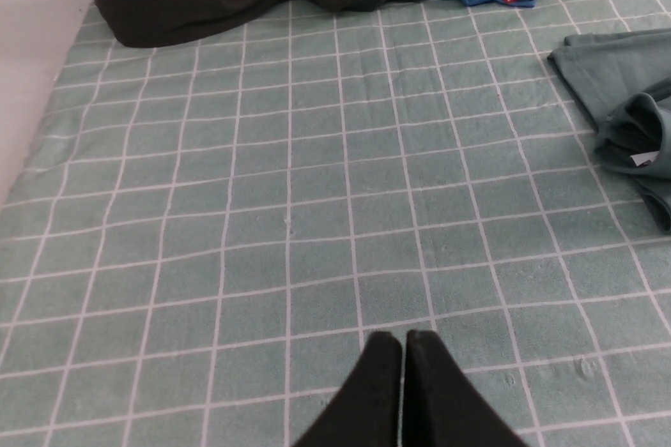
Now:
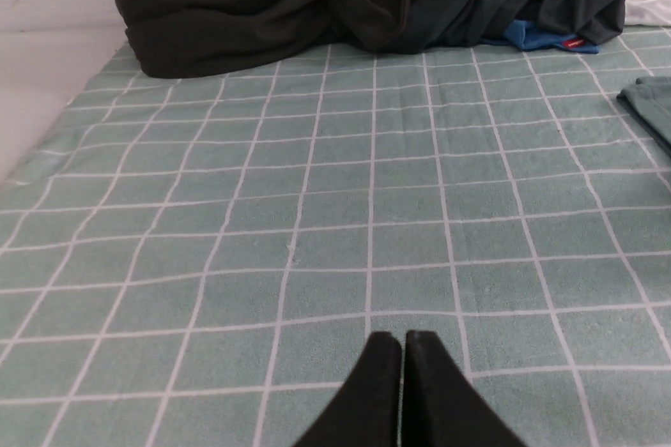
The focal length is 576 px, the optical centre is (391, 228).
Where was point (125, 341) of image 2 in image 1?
[172, 309]
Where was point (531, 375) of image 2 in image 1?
[476, 314]
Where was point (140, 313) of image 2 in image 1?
[178, 286]
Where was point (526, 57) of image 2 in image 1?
[470, 14]
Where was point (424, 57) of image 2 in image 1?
[379, 15]
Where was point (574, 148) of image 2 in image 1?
[510, 113]
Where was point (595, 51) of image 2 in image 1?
[531, 5]
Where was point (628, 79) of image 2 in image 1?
[558, 37]
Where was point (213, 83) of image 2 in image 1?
[188, 52]
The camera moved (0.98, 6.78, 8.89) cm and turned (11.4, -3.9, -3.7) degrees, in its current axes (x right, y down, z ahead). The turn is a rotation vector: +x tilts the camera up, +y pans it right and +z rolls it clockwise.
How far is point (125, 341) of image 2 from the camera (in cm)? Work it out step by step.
In image 1: (172, 309)
Lens distortion: small
Without the rotation = (172, 309) rotated by (-11.4, 3.9, 3.7) degrees = (198, 414)
Disparity in x = 198 - 125 = 73 px
Pixels from centre = 198 - 391 = -193 px
Depth = (focal length · move right - pixels from centre · move ahead) / disparity = (576 · 0.98 - (-193) · 8.89) / 73 = (564.48 - (-1715.77)) / 73 = 2280.25 / 73 = 31.2 cm
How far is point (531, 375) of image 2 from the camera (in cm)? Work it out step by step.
In image 1: (476, 314)
Lens distortion: small
Without the rotation = (476, 314) rotated by (-11.4, 3.9, 3.7) degrees = (512, 445)
Disparity in y = 445 - 375 = 70 px
Pixels from centre = 445 - 228 = 217 px
Depth = (focal length · move down - pixels from centre · move ahead) / disparity = (576 · 6.78 - 217 · 8.89) / 70 = (3905.28 - 1929.13) / 70 = 1976.15 / 70 = 28.2 cm
